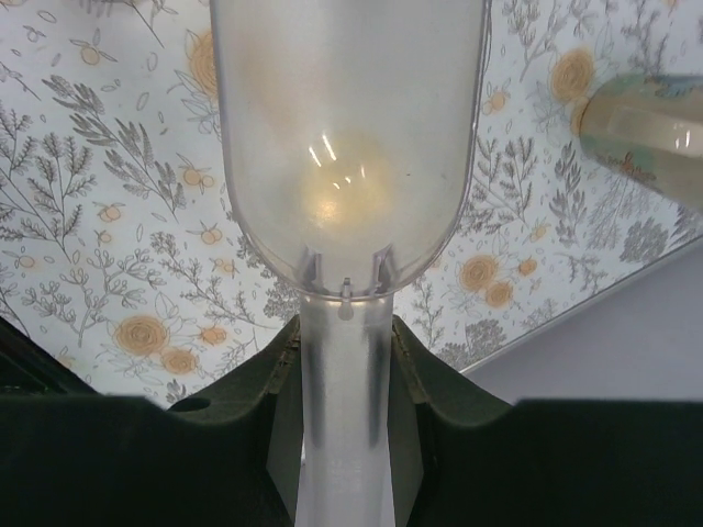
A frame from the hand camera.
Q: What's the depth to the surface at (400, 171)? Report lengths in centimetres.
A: 9.4 centimetres
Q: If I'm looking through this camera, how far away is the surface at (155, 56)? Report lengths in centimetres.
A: 26.0 centimetres
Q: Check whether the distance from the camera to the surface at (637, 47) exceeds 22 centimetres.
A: Yes
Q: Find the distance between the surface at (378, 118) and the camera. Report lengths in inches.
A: 3.5 inches
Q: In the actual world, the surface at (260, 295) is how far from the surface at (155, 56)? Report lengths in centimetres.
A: 18.8 centimetres
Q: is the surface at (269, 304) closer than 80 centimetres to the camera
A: Yes
